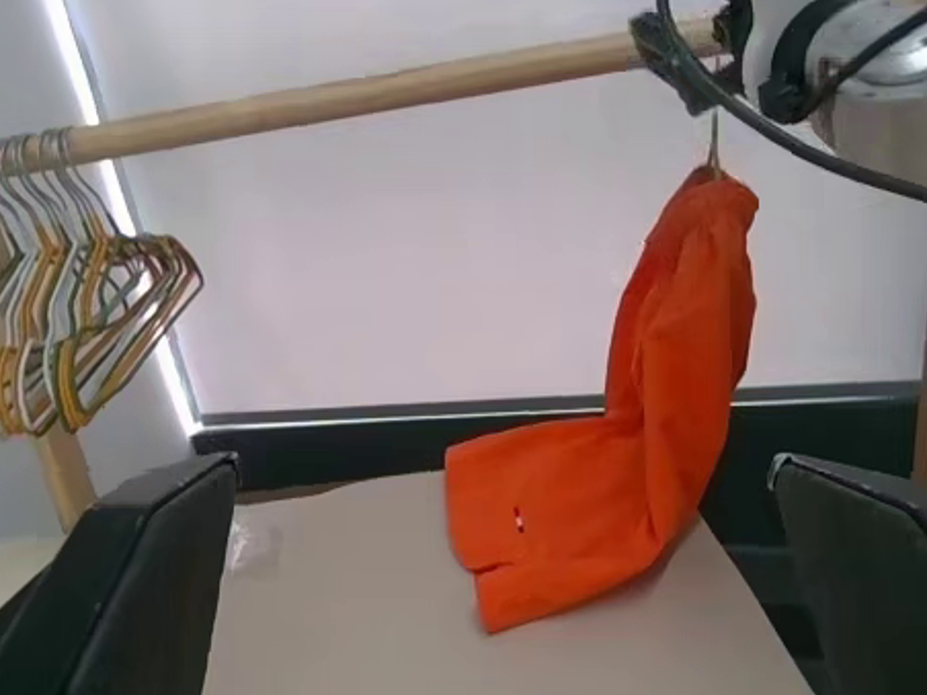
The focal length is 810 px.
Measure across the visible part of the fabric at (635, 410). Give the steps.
Physical span ≈ 27.8 cm
Endpoints: (478, 591), (751, 279)
Span in the image = √((751 − 478)² + (591 − 279)²) = 415 px
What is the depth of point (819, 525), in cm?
9.4
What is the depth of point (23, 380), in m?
0.640
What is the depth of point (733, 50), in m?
0.383
